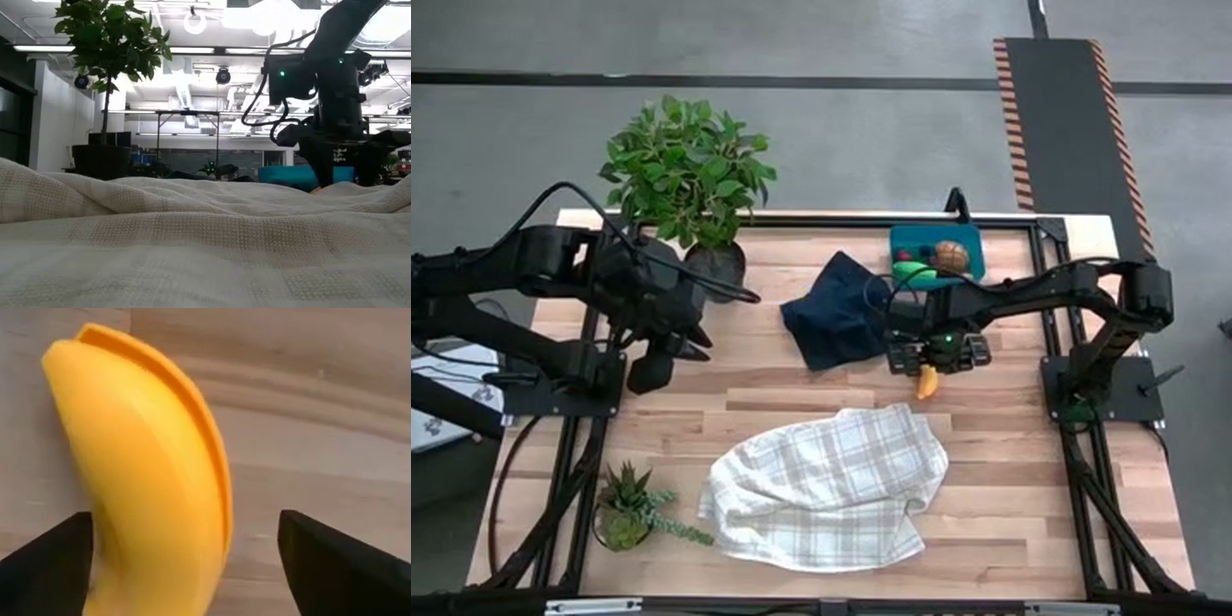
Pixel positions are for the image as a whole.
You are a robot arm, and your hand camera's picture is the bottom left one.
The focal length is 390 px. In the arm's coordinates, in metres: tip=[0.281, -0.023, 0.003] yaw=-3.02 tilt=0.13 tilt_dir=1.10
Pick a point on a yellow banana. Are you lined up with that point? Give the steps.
Yellow banana: at (146, 508)
Going straight down, the gripper lands at: (191, 527)
Gap right in the picture: about -0.012 m
Gap up in the picture: about 0.012 m
Picture right, in the arm's axes = (cos(yaw), sin(yaw)) = (cos(-3.02), sin(-3.02)) = (-0.993, -0.121)
Picture up, in the arm's axes = (-sin(yaw), cos(yaw)) = (0.121, -0.993)
Move = gap right * picture right + gap up * picture up = -0.012 * (-0.993, -0.121) + 0.012 * (0.121, -0.993) = (0.013, -0.010) m
Goal = tip + move = (0.281, -0.023) + (0.013, -0.010) = (0.294, -0.033) m
Distance to move = sqrt(0.013^2 + (-0.010)^2) = 0.016 m
Lined up (within 0.02 m)? 0.016 < 0.02, so yes
